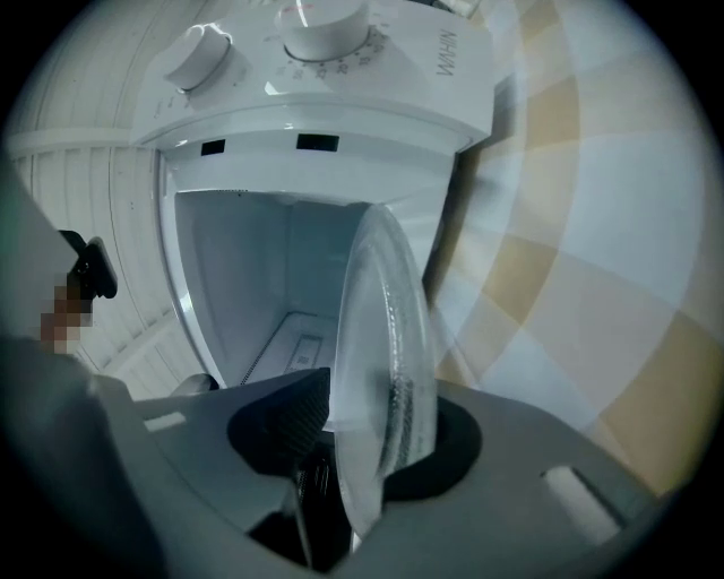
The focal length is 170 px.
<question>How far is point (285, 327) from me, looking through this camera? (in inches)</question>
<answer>Roughly 15.3 inches.</answer>
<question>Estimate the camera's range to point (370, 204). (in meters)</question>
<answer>Roughly 0.106 meters.</answer>
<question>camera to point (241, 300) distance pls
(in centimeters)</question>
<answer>Roughly 23.5 centimeters.</answer>
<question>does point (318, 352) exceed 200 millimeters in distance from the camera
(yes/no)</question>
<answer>Yes.</answer>
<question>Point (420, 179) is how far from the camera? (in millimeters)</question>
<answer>Roughly 90 millimeters.</answer>
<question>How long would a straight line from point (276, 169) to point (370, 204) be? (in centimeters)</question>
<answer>Roughly 6.5 centimeters.</answer>
